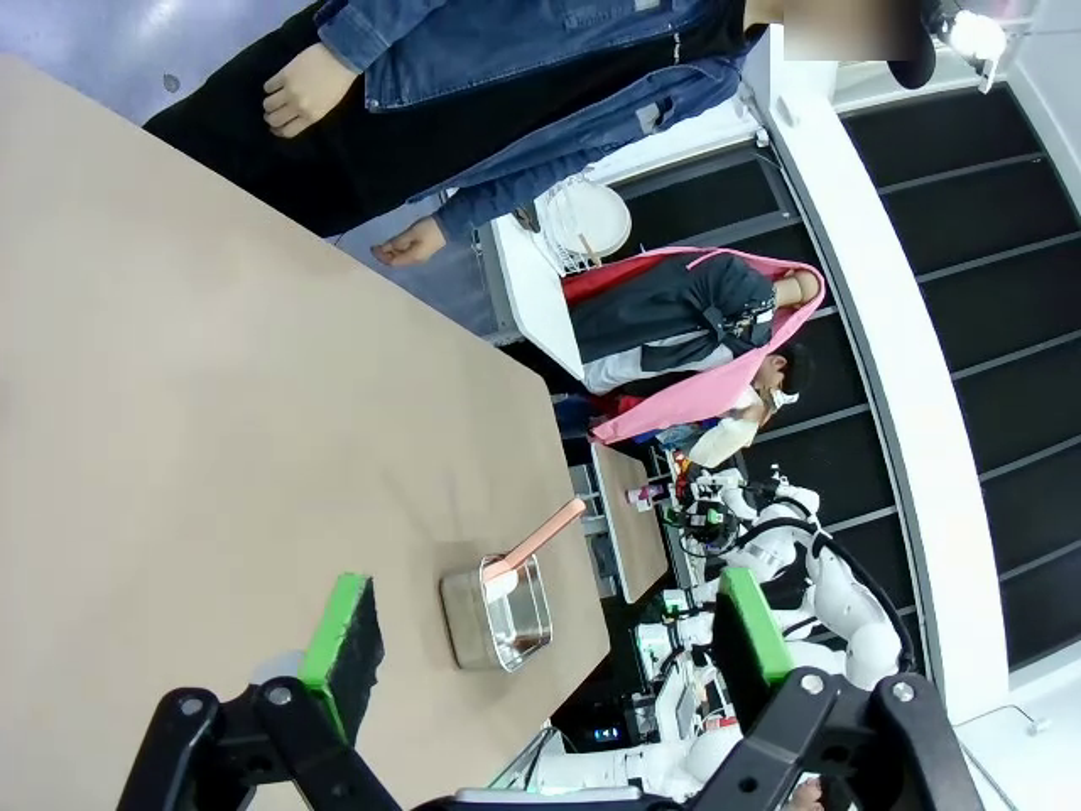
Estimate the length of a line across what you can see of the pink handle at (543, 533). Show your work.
Physical size: about 13.6 cm
Edges: (484, 580), (584, 502)
Size in pixels = sqrt((584 - 484)^2 + (580 - 502)^2) = 127 px
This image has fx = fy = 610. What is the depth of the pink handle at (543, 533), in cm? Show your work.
Distance from the camera = focal length * physical size / size in pixels = 610 * 13.6 / 127 = 65.3 cm
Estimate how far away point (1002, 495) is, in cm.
384.8
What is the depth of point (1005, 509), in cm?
382.7
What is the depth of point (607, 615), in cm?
202.2
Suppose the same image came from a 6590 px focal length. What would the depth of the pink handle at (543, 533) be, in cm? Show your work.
Distance from the camera = focal length * physical size / size in pixels = 6590 * 13.6 / 127 = 705.7 cm
